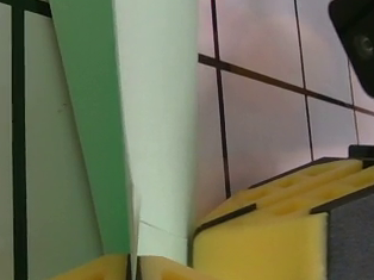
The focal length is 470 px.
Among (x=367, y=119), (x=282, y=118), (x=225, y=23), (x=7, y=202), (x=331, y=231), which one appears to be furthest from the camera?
(x=367, y=119)

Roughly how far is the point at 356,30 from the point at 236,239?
0.301 feet

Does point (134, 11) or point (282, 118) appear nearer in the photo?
point (134, 11)

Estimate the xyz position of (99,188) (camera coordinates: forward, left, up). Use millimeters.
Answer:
(128, 24, -13)

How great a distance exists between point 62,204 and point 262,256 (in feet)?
0.18

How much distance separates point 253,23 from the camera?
22.8 cm

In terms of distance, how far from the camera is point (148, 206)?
13.6 cm

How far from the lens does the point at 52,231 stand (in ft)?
0.38

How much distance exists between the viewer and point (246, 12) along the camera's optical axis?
0.737 ft

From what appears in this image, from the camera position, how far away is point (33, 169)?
0.11m

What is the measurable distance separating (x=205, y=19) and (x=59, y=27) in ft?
0.27

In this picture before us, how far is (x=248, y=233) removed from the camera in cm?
13.5

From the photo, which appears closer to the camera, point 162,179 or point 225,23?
point 162,179

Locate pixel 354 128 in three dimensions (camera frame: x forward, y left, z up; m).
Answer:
(0.355, -0.119, 0.009)

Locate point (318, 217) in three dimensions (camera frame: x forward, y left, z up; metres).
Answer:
(0.126, -0.033, -0.019)

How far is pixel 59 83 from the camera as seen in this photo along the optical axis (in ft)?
0.40

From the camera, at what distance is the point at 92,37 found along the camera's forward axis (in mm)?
129

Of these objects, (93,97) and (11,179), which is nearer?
(11,179)

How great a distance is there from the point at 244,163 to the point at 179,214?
0.06m

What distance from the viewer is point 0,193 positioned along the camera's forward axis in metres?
0.10

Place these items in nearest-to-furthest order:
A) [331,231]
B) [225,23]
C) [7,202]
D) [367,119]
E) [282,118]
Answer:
[7,202], [331,231], [225,23], [282,118], [367,119]

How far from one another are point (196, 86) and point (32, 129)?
8.1 cm

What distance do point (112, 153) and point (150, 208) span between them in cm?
2.0
